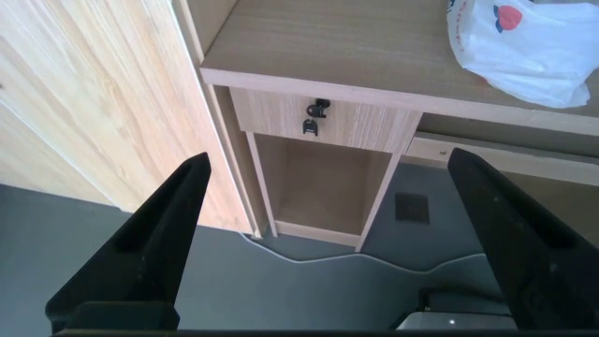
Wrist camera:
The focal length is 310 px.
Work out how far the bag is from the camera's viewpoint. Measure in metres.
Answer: It's about 0.33 m away.
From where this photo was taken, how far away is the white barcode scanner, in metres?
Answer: I don't see the white barcode scanner anywhere in the frame.
